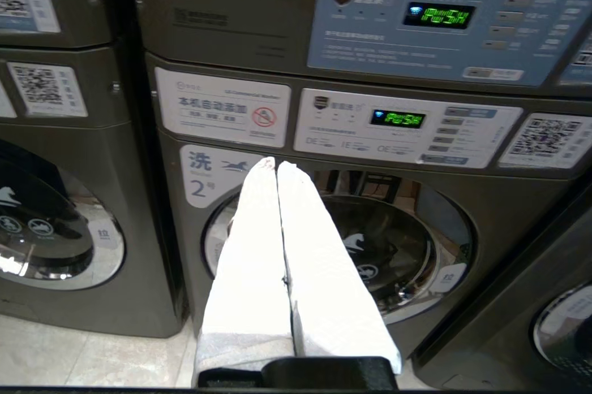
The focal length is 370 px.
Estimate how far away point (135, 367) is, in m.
1.157
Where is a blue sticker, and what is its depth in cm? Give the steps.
Location: (474, 36)
Opposite edges: (310, 38), (573, 38)
Size in pixels = 573 - 310 = 263 px
Actual size ≈ 28.1 cm
Depth = focal length · actual size / size in pixels = 370 · 28.1 / 263 = 39.5 cm
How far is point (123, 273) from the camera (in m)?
0.933
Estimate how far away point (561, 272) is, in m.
0.674
